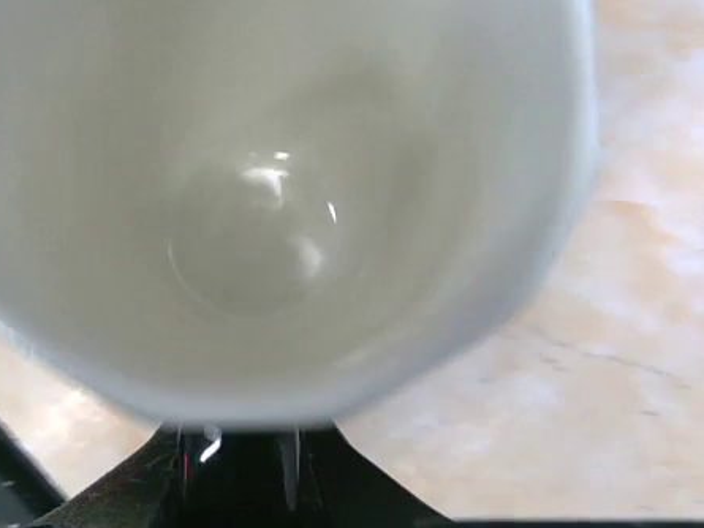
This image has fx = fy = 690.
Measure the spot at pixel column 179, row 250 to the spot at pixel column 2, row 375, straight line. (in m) 0.07
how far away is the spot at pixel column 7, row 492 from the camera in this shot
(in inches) 7
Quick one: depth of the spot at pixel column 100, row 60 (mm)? 127
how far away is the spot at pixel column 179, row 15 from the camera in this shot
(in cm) 14
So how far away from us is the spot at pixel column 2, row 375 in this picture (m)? 0.19
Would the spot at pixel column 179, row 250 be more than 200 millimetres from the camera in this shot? no
